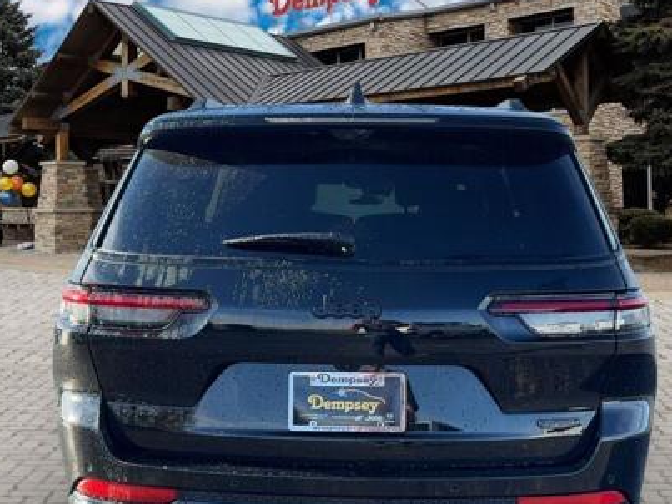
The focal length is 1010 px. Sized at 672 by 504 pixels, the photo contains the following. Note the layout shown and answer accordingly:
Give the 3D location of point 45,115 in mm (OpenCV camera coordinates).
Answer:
(-7638, -3569, 27054)

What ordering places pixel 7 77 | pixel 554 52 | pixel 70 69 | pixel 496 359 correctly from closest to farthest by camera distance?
pixel 496 359 → pixel 554 52 → pixel 70 69 → pixel 7 77

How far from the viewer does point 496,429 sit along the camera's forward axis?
3.05 meters

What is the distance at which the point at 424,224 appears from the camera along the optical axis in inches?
126

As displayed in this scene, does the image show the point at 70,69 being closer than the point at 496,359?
No

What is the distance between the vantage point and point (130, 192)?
344 cm

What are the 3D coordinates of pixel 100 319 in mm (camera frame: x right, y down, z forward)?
(-745, 215, 3223)

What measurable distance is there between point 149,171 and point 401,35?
1411 inches

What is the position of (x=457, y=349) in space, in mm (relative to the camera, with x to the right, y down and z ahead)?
(368, 295, 3050)

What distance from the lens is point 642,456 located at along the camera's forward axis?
3246 millimetres

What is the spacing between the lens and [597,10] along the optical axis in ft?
109

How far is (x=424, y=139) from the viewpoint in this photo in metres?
3.35

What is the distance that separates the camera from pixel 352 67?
76.4 ft

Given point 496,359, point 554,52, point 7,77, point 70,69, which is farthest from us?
point 7,77

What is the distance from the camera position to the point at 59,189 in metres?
27.2

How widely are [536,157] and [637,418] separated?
910 mm

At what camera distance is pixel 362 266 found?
3086 mm

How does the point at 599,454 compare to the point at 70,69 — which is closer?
the point at 599,454

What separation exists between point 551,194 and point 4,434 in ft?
16.5

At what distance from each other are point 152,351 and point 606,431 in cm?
143

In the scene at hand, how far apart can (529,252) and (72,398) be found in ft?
5.06

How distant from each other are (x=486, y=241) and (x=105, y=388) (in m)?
1.29

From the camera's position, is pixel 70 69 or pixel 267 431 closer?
pixel 267 431
